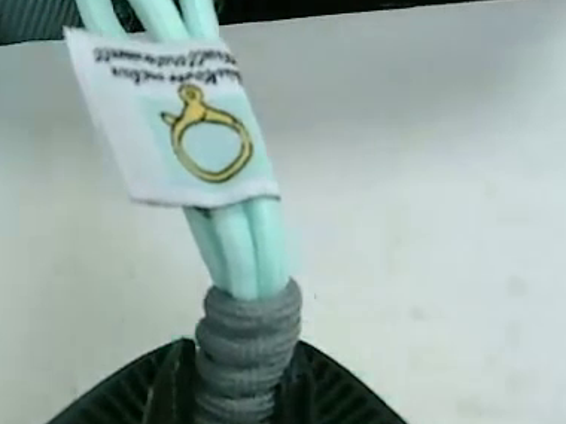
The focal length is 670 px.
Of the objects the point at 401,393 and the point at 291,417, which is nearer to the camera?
the point at 291,417

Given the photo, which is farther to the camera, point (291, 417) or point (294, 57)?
point (294, 57)

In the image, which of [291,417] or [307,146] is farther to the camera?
[307,146]

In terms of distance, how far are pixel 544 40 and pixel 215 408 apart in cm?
36.7

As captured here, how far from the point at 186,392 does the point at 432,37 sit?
358 millimetres

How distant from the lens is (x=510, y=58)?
420 millimetres

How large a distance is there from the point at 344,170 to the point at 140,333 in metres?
0.157

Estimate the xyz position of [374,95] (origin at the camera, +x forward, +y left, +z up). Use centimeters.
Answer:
(42.8, -5.7, 7.2)

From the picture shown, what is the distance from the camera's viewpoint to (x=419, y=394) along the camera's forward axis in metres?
0.347

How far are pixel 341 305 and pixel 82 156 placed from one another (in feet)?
0.679

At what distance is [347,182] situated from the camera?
406mm

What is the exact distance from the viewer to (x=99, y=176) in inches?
17.49

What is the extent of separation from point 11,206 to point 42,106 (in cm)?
7.8

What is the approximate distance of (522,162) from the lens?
0.390m

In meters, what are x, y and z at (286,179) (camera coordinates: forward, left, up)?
(0.416, -0.002, 0.020)

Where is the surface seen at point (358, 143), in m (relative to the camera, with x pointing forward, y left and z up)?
(0.416, -0.046, 0.042)

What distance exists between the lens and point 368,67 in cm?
43.7

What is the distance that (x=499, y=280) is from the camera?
364 millimetres

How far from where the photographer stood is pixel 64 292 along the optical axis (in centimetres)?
41.3

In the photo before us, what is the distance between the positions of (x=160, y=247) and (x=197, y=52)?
301 mm

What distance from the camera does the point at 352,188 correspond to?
1.326 ft
